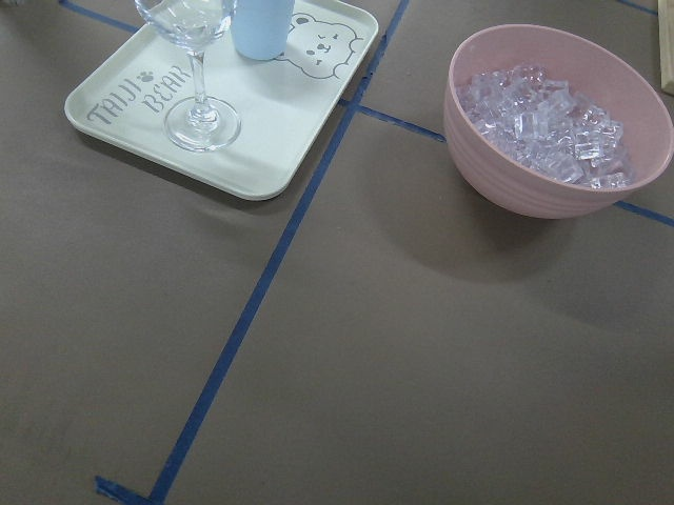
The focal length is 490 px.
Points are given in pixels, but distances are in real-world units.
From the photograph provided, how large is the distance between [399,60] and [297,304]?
331 millimetres

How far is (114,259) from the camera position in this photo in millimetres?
388

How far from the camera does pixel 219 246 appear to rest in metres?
0.41

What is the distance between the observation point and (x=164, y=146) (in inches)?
17.67

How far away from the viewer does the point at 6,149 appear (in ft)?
1.40

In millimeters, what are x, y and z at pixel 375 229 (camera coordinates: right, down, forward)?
(34, -23, 437)

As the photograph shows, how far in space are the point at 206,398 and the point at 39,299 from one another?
0.484 feet

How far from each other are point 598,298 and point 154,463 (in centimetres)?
38.1

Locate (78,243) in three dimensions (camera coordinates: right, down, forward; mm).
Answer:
(-207, -9, 390)

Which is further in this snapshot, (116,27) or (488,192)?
(116,27)

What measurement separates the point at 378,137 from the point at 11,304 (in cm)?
34.9

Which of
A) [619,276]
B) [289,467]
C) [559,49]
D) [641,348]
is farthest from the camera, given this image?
[559,49]

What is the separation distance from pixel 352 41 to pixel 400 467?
45.5cm

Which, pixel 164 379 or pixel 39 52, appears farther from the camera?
pixel 39 52

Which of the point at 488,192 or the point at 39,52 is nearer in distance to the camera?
the point at 488,192

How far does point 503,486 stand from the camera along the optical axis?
341 mm

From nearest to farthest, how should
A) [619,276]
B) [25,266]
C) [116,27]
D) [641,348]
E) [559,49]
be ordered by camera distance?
[25,266]
[641,348]
[619,276]
[559,49]
[116,27]

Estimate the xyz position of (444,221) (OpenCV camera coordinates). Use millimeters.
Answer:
(99, -31, 453)

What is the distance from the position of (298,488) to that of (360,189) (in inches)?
10.19

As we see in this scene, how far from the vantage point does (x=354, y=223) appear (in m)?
0.44

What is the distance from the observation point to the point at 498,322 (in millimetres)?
407

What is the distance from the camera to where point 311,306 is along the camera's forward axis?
0.39 metres

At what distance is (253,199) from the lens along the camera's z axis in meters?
0.42
